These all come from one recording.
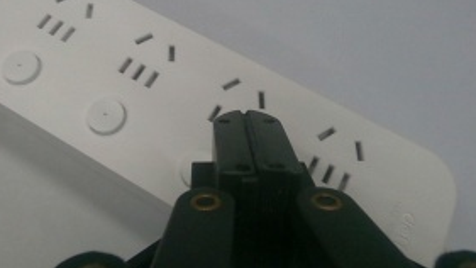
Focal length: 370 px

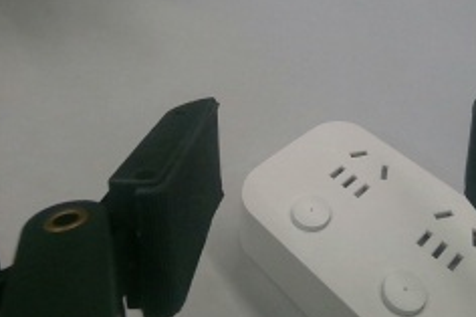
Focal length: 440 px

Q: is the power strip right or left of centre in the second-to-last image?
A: left
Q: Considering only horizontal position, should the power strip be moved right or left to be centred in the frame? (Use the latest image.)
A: left
